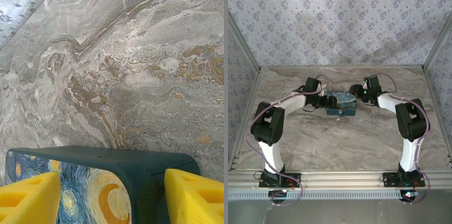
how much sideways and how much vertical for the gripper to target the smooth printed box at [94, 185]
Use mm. left 9 and down 5
